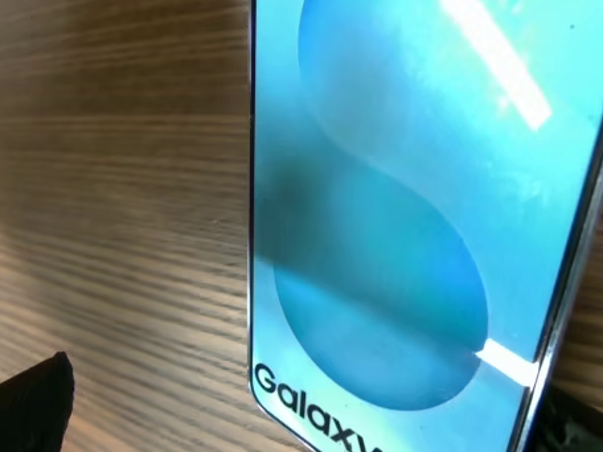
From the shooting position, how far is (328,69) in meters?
0.08

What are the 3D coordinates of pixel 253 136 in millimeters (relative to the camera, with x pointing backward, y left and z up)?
(-101, 12, 21)

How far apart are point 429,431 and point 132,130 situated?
11.2 centimetres

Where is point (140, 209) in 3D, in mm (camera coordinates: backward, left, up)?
(-136, 52, 5)

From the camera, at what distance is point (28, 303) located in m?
0.19

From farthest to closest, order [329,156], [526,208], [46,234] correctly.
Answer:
[46,234] → [329,156] → [526,208]

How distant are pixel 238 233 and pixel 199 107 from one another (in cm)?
3.6

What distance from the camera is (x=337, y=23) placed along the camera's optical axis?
0.08m

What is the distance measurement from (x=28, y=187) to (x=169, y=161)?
78 mm

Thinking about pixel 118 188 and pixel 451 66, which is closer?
pixel 451 66

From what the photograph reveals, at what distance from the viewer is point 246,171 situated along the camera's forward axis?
0.370 feet

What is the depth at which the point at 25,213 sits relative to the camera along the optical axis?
0.17 m

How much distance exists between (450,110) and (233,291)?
82mm

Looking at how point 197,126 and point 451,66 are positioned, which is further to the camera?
point 197,126

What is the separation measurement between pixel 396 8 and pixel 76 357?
0.607ft

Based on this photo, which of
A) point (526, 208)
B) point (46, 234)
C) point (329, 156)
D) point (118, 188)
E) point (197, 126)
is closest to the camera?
point (526, 208)

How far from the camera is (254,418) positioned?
0.460ft

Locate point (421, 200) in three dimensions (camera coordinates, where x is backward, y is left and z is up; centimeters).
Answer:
(-7.9, -2.2, 0.5)

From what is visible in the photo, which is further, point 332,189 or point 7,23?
point 7,23

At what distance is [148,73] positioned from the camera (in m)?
0.12

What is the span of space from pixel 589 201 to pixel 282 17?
0.06m

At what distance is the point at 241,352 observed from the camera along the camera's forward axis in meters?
0.13

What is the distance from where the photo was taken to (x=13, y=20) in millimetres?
138
